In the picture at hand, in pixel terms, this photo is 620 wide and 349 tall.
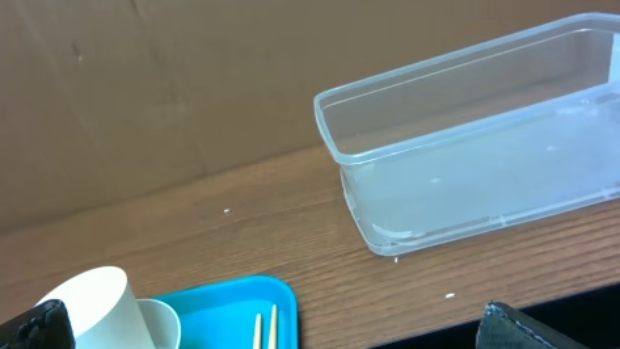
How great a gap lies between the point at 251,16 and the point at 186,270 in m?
0.331

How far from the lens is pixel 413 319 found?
321 millimetres

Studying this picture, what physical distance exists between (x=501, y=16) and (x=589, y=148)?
0.294 m

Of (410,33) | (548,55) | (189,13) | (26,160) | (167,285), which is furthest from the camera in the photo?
(26,160)

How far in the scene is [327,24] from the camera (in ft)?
1.845

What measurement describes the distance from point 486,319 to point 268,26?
1.716ft

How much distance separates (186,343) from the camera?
0.352m

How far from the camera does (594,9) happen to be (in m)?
0.584

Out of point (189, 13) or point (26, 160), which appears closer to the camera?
point (189, 13)

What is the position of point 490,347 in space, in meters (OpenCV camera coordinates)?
(0.038, 0.036, 0.093)

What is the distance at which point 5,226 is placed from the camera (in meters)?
0.670

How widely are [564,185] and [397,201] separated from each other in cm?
14.0

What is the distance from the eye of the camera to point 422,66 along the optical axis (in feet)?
1.577

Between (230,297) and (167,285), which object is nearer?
(230,297)

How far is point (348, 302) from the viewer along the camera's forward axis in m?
0.352

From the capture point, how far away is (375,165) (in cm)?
33.7

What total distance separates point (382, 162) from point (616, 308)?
166mm

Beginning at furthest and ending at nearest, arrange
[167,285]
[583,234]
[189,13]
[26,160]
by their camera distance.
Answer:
[26,160], [189,13], [167,285], [583,234]

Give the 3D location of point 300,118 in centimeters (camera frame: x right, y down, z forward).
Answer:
(-1.5, -8.1, 62.1)

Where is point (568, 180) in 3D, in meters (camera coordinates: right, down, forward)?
(0.212, 0.005, 0.370)

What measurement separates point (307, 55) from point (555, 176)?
0.338 m

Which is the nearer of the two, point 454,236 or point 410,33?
point 454,236

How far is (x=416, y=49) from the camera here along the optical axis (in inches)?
23.15
